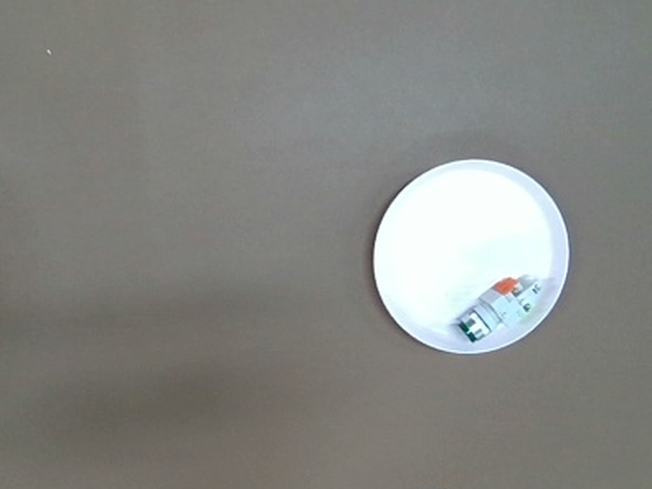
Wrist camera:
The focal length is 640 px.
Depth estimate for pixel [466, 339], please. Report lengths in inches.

Approx. 25 in.

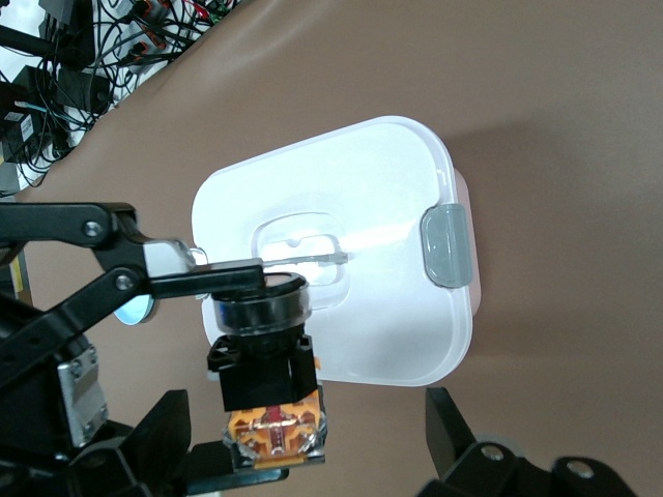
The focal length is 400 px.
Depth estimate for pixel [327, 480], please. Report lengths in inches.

Approx. 23 in.

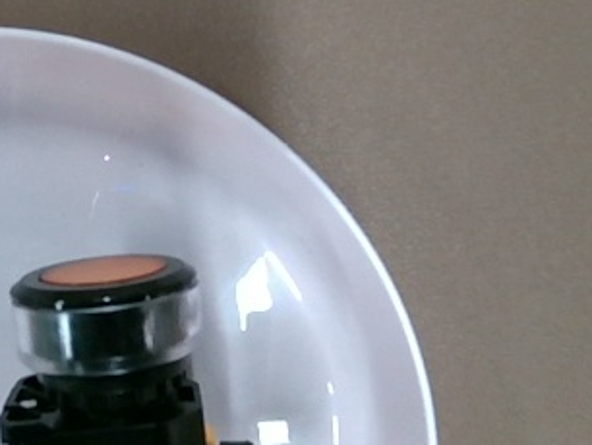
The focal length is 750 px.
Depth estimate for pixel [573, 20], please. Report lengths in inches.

Approx. 7 in.

